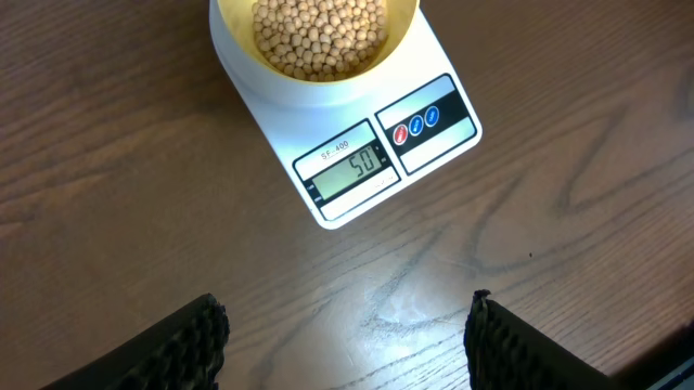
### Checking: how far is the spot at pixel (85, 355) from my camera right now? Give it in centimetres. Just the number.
27

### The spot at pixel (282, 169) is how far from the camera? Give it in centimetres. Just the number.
28

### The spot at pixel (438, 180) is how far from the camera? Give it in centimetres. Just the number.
29

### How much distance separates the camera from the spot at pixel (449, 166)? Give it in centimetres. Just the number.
30

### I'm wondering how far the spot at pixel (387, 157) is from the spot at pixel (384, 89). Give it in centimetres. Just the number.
5

